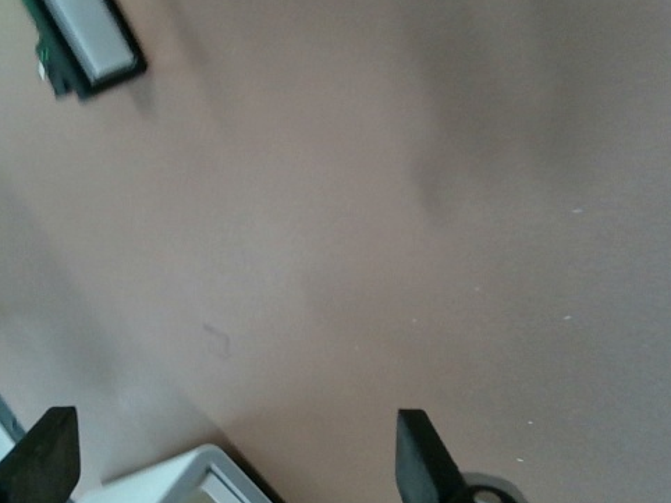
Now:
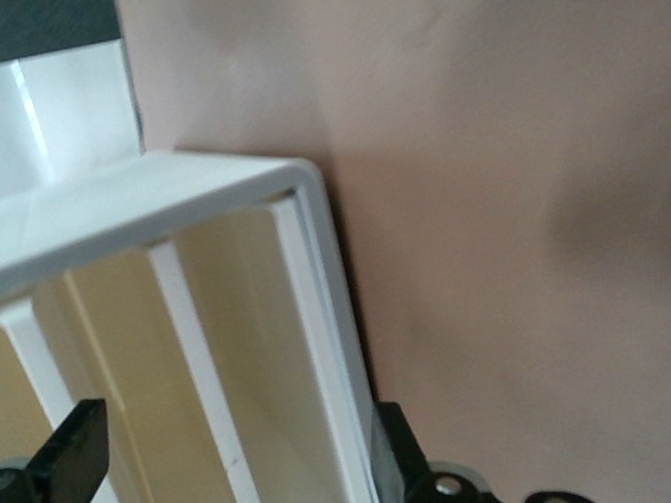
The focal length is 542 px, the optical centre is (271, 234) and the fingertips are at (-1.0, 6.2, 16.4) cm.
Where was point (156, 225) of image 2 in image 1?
out of view
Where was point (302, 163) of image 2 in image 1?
[206, 447]
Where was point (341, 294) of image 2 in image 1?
out of view
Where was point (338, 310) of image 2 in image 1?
out of view
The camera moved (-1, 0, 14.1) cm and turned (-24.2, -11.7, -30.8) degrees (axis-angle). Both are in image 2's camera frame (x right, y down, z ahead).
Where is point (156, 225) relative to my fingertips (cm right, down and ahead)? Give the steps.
In image 1: out of view, so can't triangulate
Depth by eye: about 24.3 cm
Right of the camera = (x - centre x) * depth / focal length = (156 - 271) * 24.3 / 542 = -5.2 cm
Down from the camera = (y - centre y) * depth / focal length = (225 - 234) * 24.3 / 542 = -0.4 cm
From the fingertips = (right, down, depth) - fingertips = (-5.2, -0.4, 24.3) - (-1.0, 6.2, 16.4) = (-4.2, -6.6, 7.9) cm
Between the fingers? no
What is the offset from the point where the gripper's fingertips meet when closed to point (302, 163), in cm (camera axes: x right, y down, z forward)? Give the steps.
In image 1: (206, 447)
Lens distortion: small
With the camera's turn undone = (206, 447) rotated by (24.2, 11.7, 30.8) degrees = (280, 187)
Shift in y = 187 - 163 = 24 px
Pixels from centre = 187 - 234 = -47 px
Depth = (focal length * move down - pixels from centre * move ahead) / shift = (542 * 0 - (-47) * 14.1) / 24 = (0 - (-662.7)) / 24 = 662.7 / 24 = 27.6 cm
Right of the camera = (x - centre x) * depth / focal length = (302 - 271) * 27.6 / 542 = 1.6 cm
Down from the camera = (y - centre y) * depth / focal length = (163 - 234) * 27.6 / 542 = -3.6 cm
From the fingertips = (right, down, depth) - fingertips = (1.6, -3.6, 27.6) - (-1.0, 6.2, 16.4) = (2.6, -9.8, 11.2) cm
Between the fingers? no
